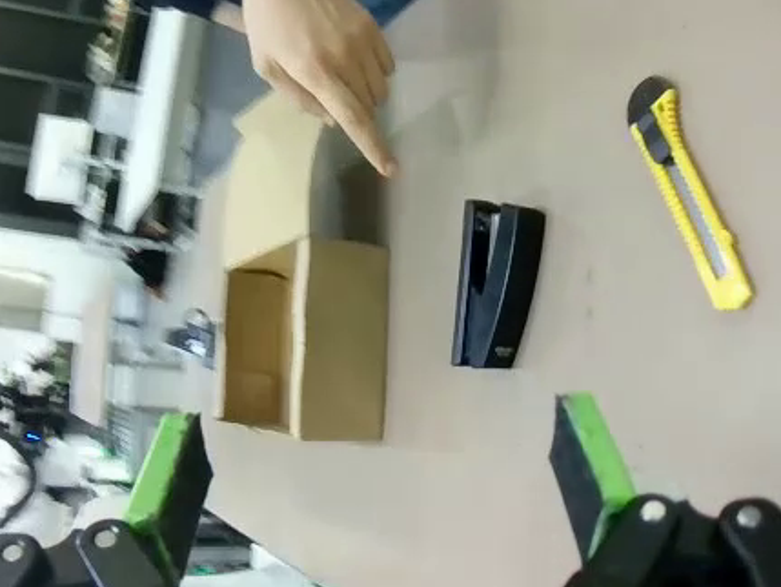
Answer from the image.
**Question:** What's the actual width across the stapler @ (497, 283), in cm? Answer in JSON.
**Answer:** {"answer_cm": 5.2}

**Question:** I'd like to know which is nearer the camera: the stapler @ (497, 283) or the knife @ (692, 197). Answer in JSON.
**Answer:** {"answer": "knife"}

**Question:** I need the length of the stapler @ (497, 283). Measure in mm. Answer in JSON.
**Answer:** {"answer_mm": 109}

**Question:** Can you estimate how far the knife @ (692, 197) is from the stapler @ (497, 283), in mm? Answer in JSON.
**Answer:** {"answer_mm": 144}

